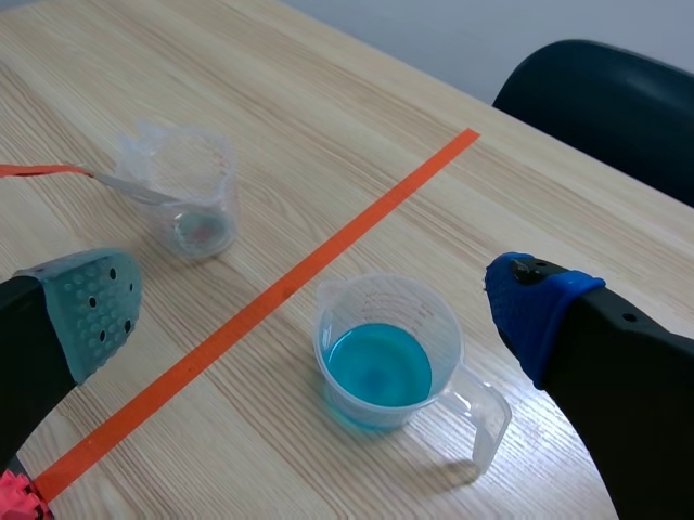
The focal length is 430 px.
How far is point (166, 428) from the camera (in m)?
0.306
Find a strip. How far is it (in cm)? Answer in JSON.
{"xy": [169, 384], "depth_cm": 32.4}
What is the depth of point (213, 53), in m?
0.596
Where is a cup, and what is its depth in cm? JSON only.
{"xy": [184, 163], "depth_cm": 38.9}
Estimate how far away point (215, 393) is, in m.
0.323
